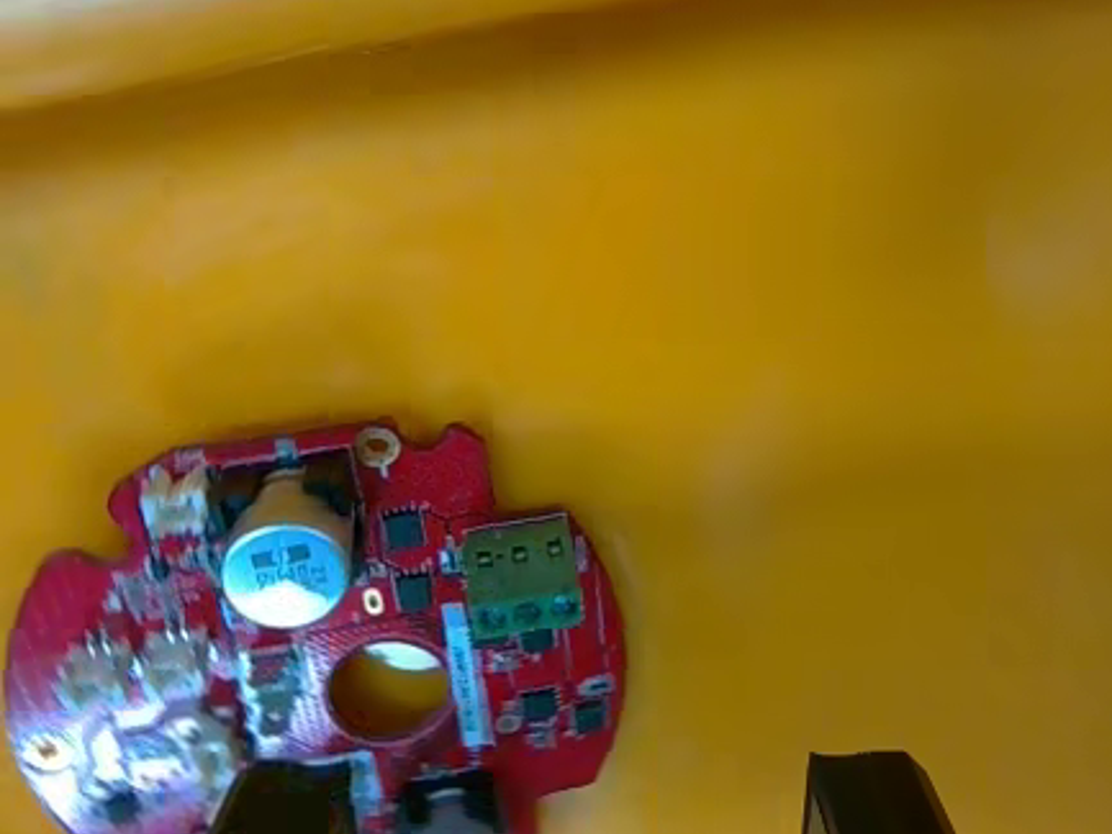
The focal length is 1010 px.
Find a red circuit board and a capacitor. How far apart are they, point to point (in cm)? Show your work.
Red circuit board: pixel (139, 704), depth ≈ 14.7 cm
Capacitor: pixel (288, 555), depth ≈ 12.5 cm
Gap across the image ≈ 4.0 cm
Depth gap = 14.7 - 12.5 = 2.2 cm
Distance = √(gap across the image² + depth gap²) = √(4.0² + 2.2²) = 4.6 cm
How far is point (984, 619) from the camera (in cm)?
16.1
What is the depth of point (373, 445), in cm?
14.3
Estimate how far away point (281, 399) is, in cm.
14.4
